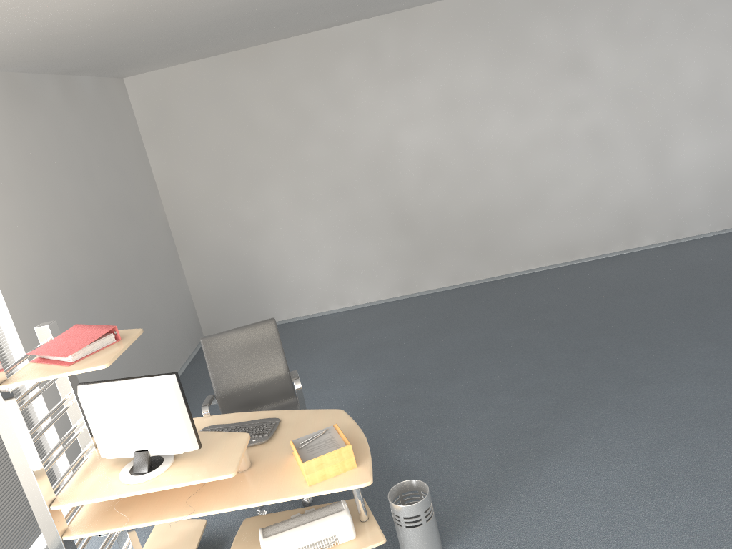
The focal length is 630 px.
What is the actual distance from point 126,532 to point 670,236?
6112 millimetres

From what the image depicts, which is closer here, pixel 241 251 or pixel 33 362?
pixel 33 362

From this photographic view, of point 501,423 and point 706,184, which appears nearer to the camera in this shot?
point 501,423

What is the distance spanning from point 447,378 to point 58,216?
327 centimetres

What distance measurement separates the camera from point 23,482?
2.70m

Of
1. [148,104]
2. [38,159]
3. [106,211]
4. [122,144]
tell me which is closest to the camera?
[38,159]

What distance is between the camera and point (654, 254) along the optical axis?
676 centimetres

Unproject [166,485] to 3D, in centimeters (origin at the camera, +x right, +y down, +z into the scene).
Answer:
(-84, 89, 268)

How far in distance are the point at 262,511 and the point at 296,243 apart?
3741mm

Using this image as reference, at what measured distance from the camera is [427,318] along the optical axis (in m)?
6.43

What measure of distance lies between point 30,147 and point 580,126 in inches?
203

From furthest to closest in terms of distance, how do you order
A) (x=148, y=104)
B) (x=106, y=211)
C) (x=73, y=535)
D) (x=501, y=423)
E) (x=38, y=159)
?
(x=148, y=104) > (x=106, y=211) > (x=38, y=159) > (x=501, y=423) > (x=73, y=535)

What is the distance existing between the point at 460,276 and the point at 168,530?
436cm

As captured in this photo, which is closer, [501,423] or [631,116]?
[501,423]

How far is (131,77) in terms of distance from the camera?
21.8 feet

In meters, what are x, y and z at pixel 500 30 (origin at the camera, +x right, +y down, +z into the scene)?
(1.36, -2.47, 6.41)

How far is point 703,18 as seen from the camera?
6336 mm

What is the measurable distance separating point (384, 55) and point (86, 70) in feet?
9.34

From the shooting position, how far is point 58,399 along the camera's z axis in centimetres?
439

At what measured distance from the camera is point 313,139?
6767 millimetres

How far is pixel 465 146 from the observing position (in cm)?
674

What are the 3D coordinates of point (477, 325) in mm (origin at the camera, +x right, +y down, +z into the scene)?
(1045, 481, 5960)

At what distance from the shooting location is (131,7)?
346cm
